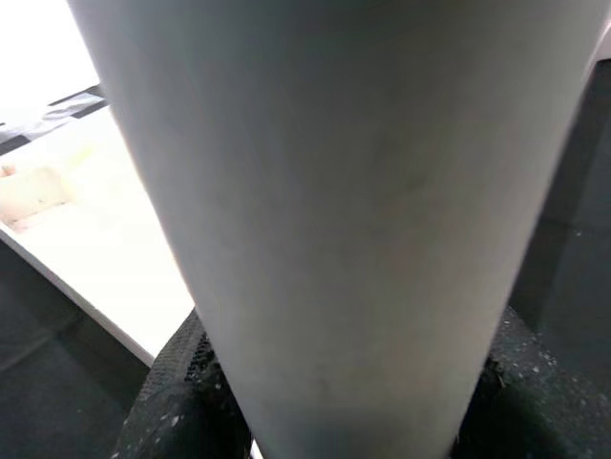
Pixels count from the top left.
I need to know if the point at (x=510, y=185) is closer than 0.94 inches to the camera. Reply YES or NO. NO
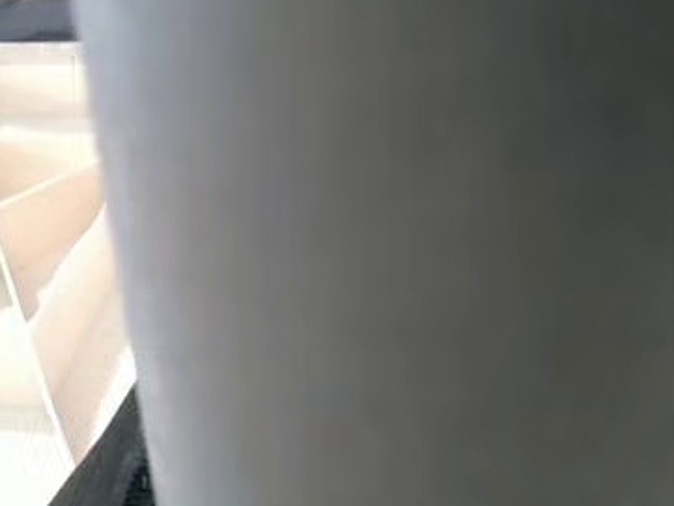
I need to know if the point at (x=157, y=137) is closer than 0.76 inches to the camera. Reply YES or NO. NO
